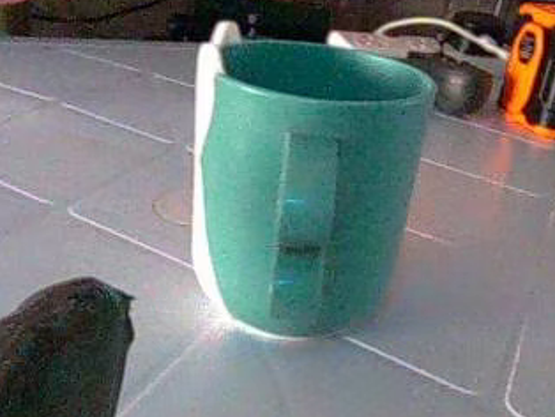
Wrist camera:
Between the spot at 122,170 and the spot at 529,269, the more distant from the lens is the spot at 122,170.
The distance between the lens and the mug @ 303,188 is 8.8 inches.
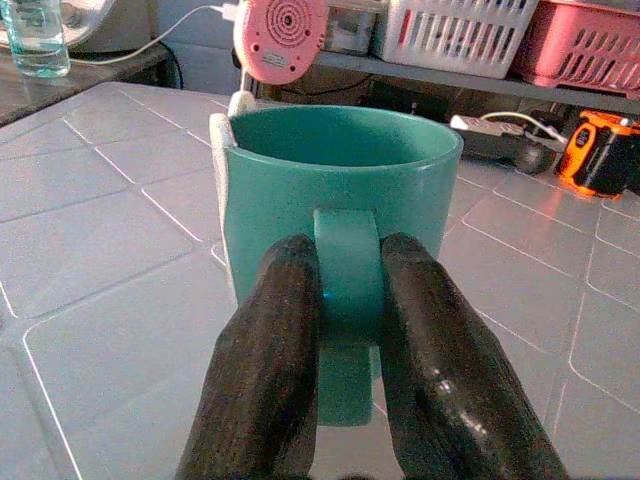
Between the handle @ 348,271 and the spot at 478,197, the more distant from the lens is the spot at 478,197.
The distance between the lens and the spot at 340,263 is 3.3 inches.
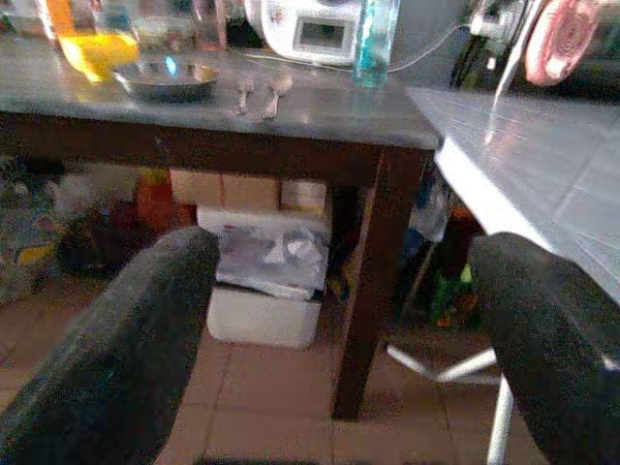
Between the spoon @ 276,92 and the white folding table @ 523,156, the more distant from the lens is the spoon.
The distance between the lens and the spot at 275,67 is 32.6 inches.
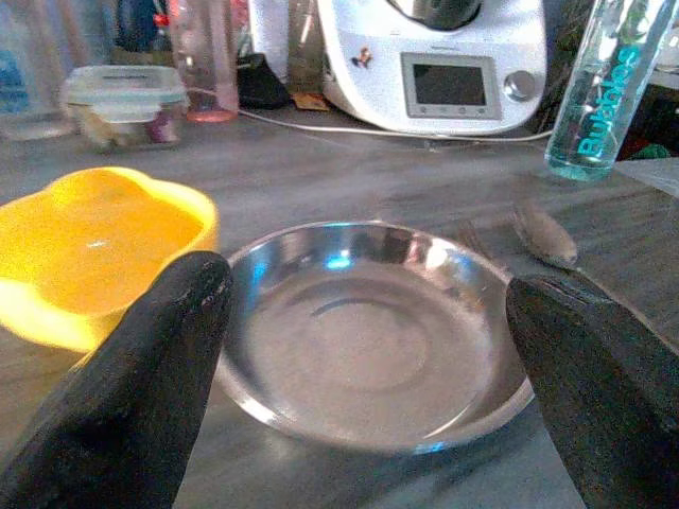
Between the spot at 187,291 and the steel dish @ 371,329, the more distant from the lens is the steel dish @ 371,329.
The distance between the lens and the spot at 320,316 is 9.3 inches.
